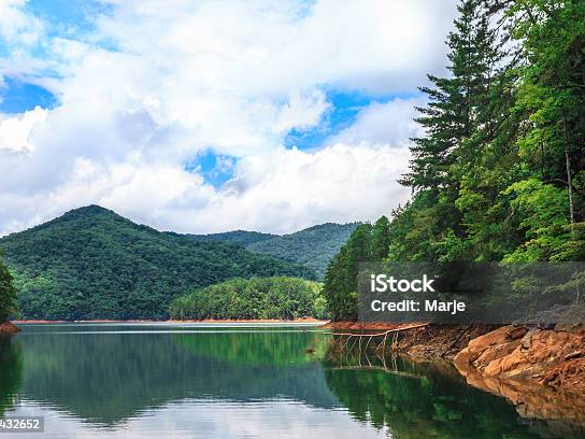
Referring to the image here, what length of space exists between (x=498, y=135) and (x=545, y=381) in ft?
46.6

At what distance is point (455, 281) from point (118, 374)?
27.9 meters

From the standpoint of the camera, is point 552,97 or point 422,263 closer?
point 552,97

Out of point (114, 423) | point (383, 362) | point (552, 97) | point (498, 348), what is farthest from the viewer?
point (383, 362)

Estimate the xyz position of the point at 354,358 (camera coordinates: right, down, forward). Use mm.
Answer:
(5717, 12868, 59727)

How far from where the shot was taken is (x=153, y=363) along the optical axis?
195 feet

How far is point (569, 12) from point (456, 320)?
31.1 metres

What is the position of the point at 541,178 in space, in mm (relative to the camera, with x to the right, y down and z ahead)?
(13793, -2293, 35707)

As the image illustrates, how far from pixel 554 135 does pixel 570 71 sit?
153 inches

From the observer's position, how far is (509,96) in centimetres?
3800

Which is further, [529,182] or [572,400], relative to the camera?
[529,182]

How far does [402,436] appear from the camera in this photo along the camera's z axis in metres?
23.4

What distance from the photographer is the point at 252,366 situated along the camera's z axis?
5463 centimetres

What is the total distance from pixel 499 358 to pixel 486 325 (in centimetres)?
1010

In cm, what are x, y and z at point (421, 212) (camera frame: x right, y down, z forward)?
(1167, -63, 5864)

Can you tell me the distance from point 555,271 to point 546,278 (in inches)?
47.7

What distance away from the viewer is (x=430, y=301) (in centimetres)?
6159

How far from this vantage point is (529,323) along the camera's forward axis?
41.0 metres

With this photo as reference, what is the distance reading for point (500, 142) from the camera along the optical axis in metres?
37.7

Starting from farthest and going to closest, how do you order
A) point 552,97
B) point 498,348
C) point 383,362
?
point 383,362, point 498,348, point 552,97

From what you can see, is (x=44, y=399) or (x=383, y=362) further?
(x=383, y=362)

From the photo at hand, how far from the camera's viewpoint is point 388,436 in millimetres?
23294

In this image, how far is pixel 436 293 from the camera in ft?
191
